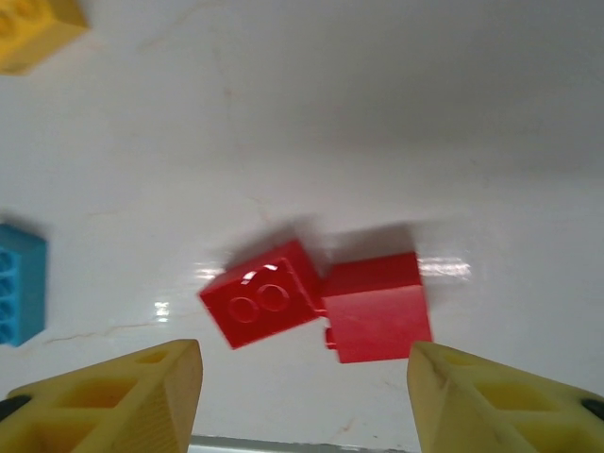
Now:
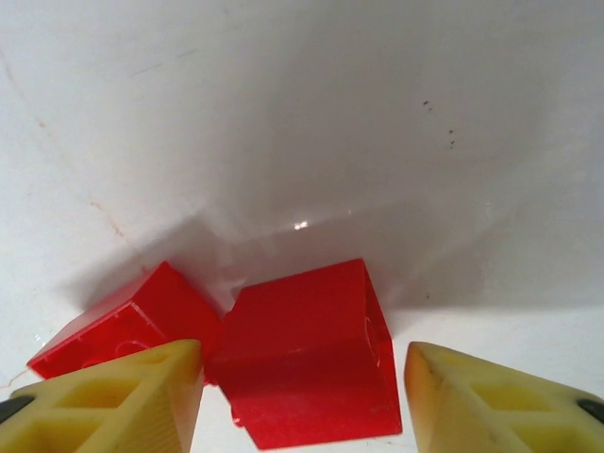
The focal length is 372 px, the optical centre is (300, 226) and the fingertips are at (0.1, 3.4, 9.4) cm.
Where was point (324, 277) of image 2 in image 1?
[390, 260]
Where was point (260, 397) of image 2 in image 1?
[346, 325]
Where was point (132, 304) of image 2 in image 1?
[283, 258]
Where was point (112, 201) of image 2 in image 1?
[265, 199]
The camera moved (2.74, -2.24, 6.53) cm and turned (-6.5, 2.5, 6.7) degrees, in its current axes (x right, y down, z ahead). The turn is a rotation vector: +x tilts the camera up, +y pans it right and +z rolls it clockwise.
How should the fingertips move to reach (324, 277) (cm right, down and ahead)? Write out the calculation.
Match in image 1: (390, 260)
Lens distortion: small
Corrected for the turn = (390, 260) rotated by (6.5, -2.5, -6.7) degrees = (374, 208)
Disparity in y = 208 − 277 = -69 px
Pixels from centre = 208 − 226 = -18 px
Depth = (focal length × move down − pixels from centre × move ahead) ÷ disparity = (372 × (-2.24) − (-18) × 6.53) ÷ (-69) = (-833.28 − (-117.54)) ÷ (-69) = -715.74 ÷ (-69) = 10.4 cm
Right of the camera = (x − centre x) × depth ÷ focal length = (324 − 300) × 10.4 ÷ 372 = 0.7 cm
Down from the camera = (y − centre y) × depth ÷ focal length = (277 − 226) × 10.4 ÷ 372 = 1.4 cm
From the fingertips = (right, down, depth) − fingertips = (0.7, 1.4, 10.4) − (0.1, 3.4, 9.4) = (0.6, -2.0, 1.0) cm
Between the fingers? no
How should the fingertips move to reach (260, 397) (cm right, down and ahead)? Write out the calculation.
Match in image 1: (346, 325)
Lens distortion: small
Corrected for the turn = (346, 325) rotated by (6.5, -2.5, -6.7) degrees = (337, 276)
Disparity in y = 276 − 397 = -121 px
Pixels from centre = 276 − 226 = 50 px
Depth = (focal length × move down − pixels from centre × move ahead) ÷ disparity = (372 × (-2.24) − 50 × 6.53) ÷ (-121) = (-833.28 − 326.5) ÷ (-121) = -1159.78 ÷ (-121) = 9.6 cm
Right of the camera = (x − centre x) × depth ÷ focal length = (260 − 300) × 9.6 ÷ 372 = -1.0 cm
Down from the camera = (y − centre y) × depth ÷ focal length = (397 − 226) × 9.6 ÷ 372 = 4.4 cm
From the fingertips = (right, down, depth) − fingertips = (-1.0, 4.4, 9.6) − (0.1, 3.4, 9.4) = (-1.1, 1.0, 0.2) cm
Between the fingers? maybe
